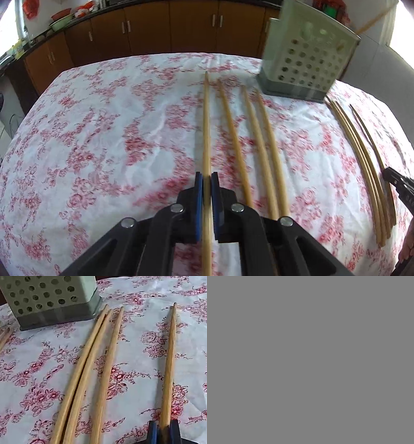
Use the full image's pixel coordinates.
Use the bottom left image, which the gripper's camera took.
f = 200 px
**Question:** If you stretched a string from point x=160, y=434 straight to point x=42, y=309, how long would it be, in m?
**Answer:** approx. 0.218 meters

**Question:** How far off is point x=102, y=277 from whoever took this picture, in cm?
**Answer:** approx. 137.0 centimeters

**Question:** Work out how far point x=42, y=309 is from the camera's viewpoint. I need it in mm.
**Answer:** approx. 256 millimeters

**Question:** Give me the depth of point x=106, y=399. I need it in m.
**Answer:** approx. 0.153 meters

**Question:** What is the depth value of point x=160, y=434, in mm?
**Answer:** approx. 114 millimeters

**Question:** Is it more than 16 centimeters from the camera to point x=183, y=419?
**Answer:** nope

